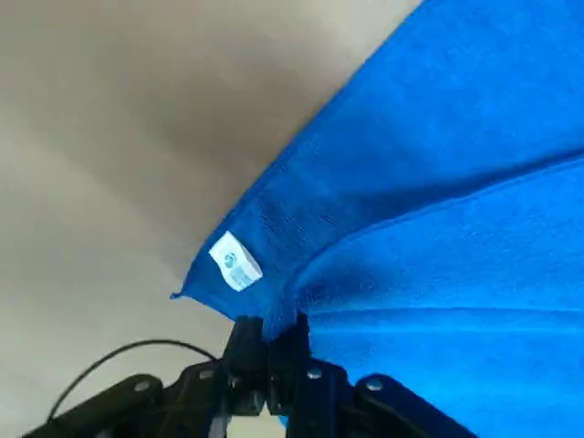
**Distance of the white tag at (x=235, y=261) from the lens in millimeters? Leave out the unit.**
220

**Any idea how far the white tag at (x=235, y=261) is from the point at (x=553, y=76) in millimeters? Leave out the unit.**
188

**How far is the point at (x=380, y=209) from me, looking through this camera in millimeters? Leave out the unit.**
197

